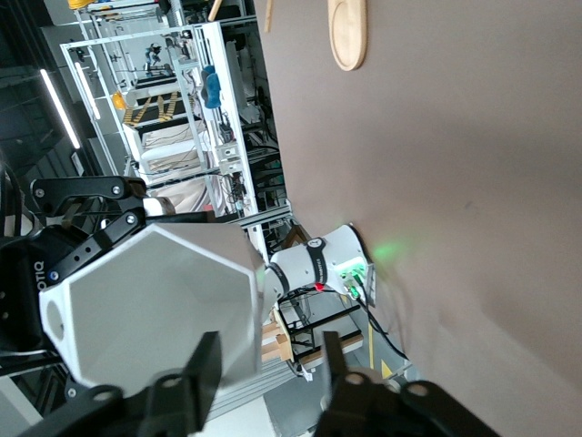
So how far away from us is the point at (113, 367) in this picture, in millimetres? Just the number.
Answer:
170
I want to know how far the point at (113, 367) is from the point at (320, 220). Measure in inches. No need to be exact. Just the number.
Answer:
46
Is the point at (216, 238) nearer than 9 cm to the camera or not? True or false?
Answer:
False
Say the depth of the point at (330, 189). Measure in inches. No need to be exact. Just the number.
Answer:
44
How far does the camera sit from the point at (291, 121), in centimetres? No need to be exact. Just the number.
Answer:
131
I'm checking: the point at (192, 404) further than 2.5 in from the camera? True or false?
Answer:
True
